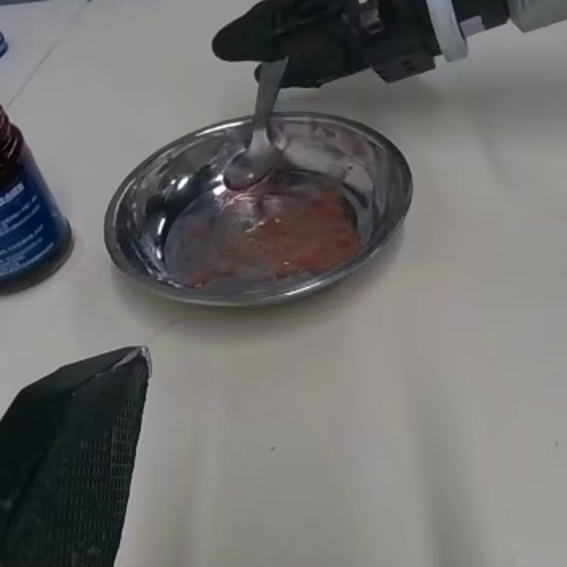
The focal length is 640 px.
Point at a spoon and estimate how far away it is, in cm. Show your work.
Position in the image: (260, 160)
Edges: (245, 187), (287, 59)
Apparent span = √((287 - 245)² + (187 - 59)²) = 135 px
Physical span ≈ 6.7 cm
Distance from the camera = focal length × physical span / apparent span = 640 × 6.7 / 135 = 31.8 cm
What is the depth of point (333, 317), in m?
0.26
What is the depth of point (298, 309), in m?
0.27
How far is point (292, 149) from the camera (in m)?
0.33
